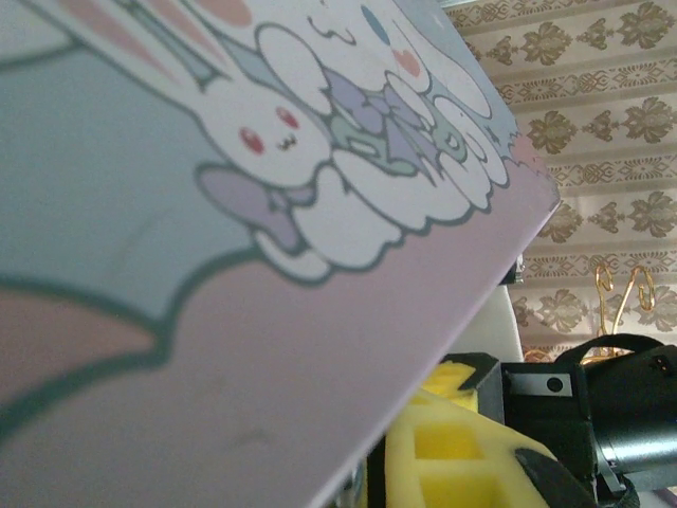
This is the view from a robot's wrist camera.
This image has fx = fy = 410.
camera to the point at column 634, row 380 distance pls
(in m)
Roughly 0.202 meters.
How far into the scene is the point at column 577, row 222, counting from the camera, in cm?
63.6 centimeters, roughly.
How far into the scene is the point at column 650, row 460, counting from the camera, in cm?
19.0 centimeters from the camera.
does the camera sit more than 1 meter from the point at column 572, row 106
no
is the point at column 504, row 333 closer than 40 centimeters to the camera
yes
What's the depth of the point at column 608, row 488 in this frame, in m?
It's 0.202 meters away.
